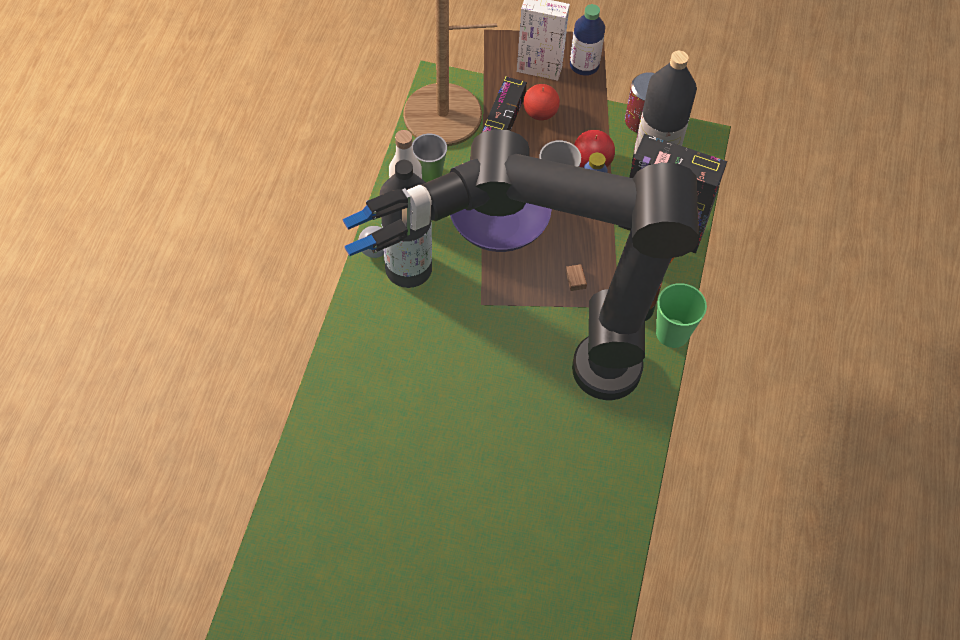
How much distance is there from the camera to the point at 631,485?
207.7cm

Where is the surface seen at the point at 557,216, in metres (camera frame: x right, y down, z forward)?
(0.149, -0.200, 2.351)

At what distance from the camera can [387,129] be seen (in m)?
3.536

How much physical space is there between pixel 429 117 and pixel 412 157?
28.3 cm

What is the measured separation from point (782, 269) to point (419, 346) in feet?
4.840

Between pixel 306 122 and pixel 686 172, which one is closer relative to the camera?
pixel 686 172

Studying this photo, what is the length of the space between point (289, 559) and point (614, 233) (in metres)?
0.866

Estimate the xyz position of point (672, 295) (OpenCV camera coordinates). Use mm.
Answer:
(344, -44, 2180)

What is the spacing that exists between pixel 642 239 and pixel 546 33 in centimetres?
82.4

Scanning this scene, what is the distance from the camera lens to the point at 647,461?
6.889 feet

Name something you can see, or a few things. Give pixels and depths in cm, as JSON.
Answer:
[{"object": "box", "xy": [542, 38], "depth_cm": 242.7}]

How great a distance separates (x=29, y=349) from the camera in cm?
314.8

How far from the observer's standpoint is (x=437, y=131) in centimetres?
243.0

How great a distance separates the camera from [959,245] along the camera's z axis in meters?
3.381

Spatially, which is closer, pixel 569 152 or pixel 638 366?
pixel 638 366

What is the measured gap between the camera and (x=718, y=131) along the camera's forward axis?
2.466 meters

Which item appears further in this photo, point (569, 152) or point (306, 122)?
point (306, 122)

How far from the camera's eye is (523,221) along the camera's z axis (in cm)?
233.7
